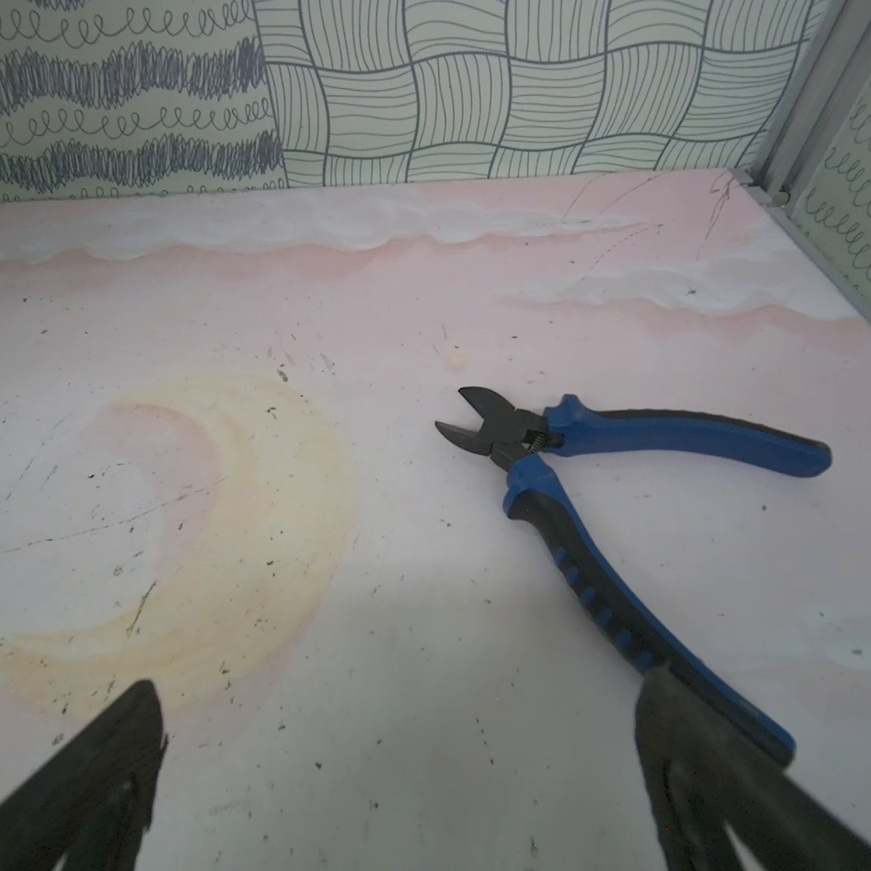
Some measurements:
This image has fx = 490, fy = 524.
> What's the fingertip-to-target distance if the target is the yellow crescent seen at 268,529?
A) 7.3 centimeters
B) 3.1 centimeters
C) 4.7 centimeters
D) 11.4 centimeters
D)
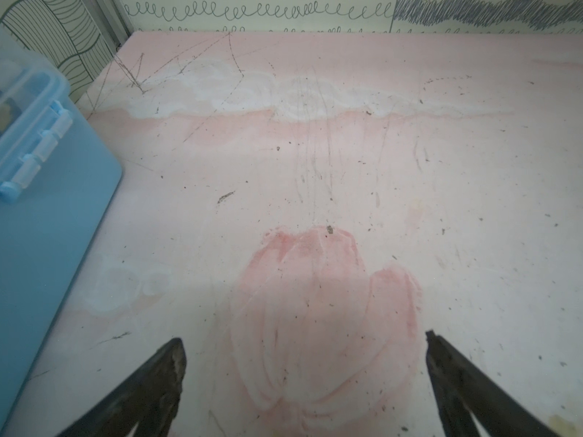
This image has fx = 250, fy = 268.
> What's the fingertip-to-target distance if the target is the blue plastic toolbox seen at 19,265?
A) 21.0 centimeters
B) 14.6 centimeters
B)
